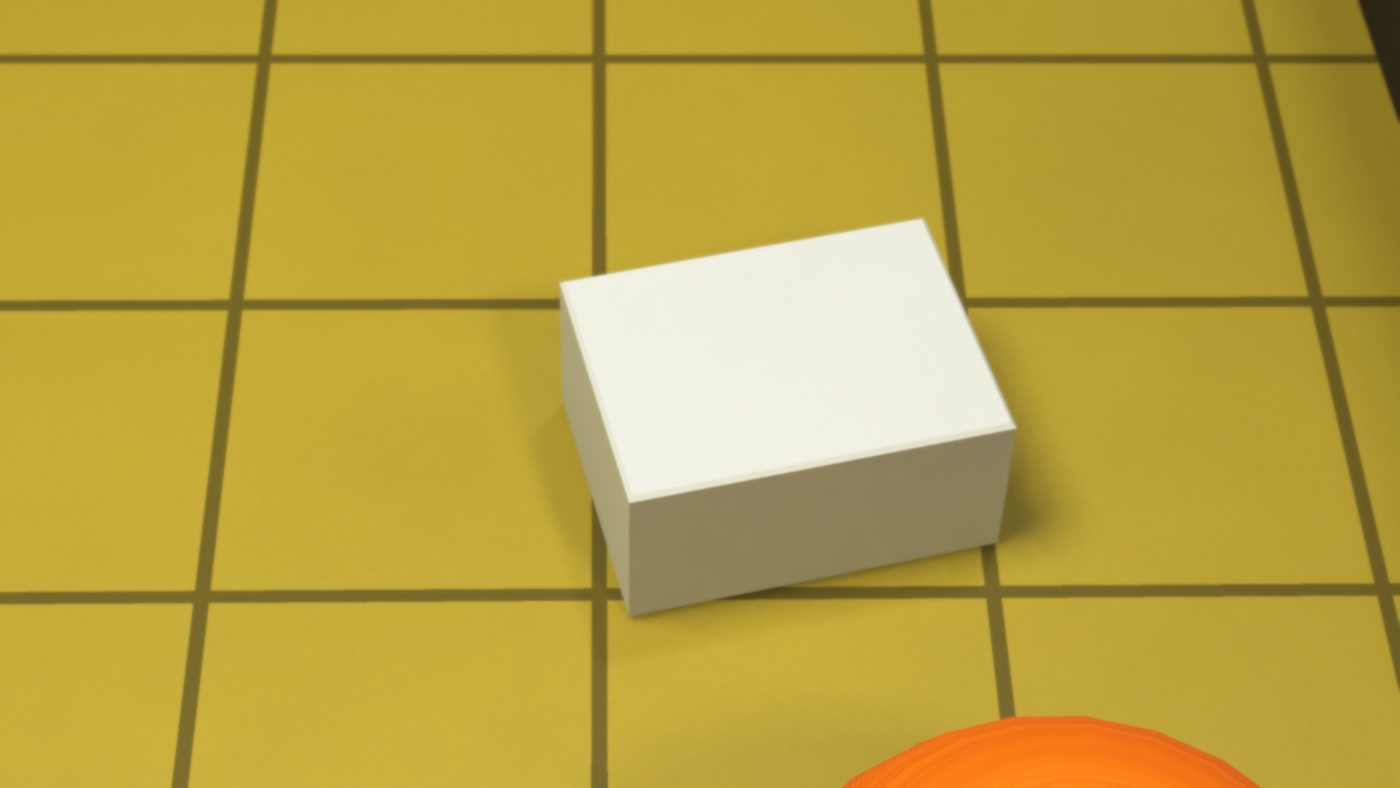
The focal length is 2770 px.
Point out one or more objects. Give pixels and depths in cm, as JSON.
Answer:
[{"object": "block", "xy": [782, 415], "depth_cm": 32.9}]

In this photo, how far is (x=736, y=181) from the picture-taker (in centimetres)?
38.8

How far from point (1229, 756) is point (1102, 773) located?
7.6 centimetres

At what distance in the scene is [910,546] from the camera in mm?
342

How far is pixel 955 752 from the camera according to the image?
262mm

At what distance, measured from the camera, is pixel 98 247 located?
377mm

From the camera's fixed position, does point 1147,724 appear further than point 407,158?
No

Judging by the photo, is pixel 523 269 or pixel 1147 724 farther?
pixel 523 269

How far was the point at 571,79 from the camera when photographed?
1.314 feet

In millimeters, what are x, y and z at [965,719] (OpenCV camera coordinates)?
(32, 39, 329)

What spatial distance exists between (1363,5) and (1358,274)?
5.5cm

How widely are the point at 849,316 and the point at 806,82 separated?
0.234ft

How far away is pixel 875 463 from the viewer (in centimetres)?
32.7

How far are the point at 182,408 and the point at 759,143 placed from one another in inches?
3.58

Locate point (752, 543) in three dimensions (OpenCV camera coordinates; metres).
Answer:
(0.006, 0.018, 0.333)

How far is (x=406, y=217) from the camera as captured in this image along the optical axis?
1.252 feet

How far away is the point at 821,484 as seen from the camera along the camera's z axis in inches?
12.89

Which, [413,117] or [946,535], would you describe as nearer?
[946,535]
